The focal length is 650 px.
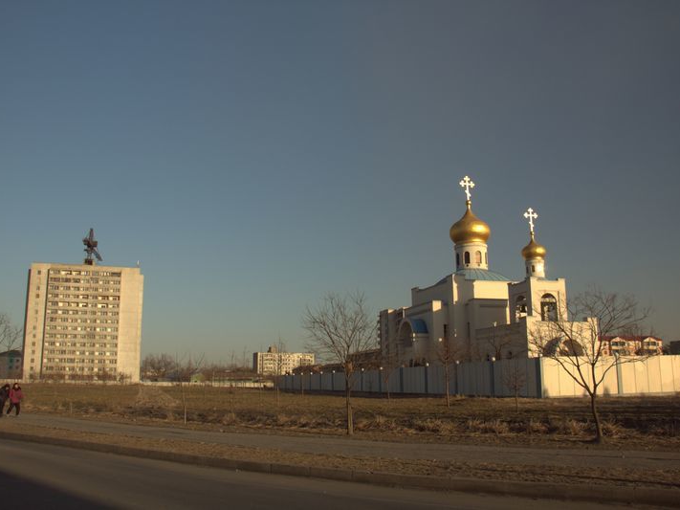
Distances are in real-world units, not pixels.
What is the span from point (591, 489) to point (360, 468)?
4181 millimetres

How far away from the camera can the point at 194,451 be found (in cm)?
1500

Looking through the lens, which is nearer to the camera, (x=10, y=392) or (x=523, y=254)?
(x=10, y=392)

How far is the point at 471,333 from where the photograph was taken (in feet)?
196

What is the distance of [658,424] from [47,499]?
688 inches

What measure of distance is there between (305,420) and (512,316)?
112 ft

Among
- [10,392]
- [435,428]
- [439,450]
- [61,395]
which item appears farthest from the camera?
[61,395]

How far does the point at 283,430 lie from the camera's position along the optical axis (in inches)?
885

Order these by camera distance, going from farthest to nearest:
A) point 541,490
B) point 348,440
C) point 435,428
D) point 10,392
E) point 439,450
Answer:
point 10,392 > point 435,428 > point 348,440 > point 439,450 > point 541,490

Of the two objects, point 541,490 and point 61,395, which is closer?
point 541,490

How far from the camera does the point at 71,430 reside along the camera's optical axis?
2077 centimetres

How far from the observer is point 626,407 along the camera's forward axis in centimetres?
2786

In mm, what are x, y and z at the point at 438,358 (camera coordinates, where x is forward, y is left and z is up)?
(50813, -7762, -8144)

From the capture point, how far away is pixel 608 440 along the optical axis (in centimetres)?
1744

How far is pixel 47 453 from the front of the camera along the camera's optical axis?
15831 mm

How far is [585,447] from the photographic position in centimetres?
1594

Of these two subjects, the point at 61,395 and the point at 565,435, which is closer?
the point at 565,435

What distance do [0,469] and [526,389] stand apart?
1210 inches

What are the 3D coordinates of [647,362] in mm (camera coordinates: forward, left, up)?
(37587, -17963, -6255)

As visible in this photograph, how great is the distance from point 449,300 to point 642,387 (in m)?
26.0

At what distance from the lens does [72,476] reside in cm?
1186

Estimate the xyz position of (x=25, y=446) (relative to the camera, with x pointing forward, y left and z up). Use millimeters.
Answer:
(17469, 8495, -5169)

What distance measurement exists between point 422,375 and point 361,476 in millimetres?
40505
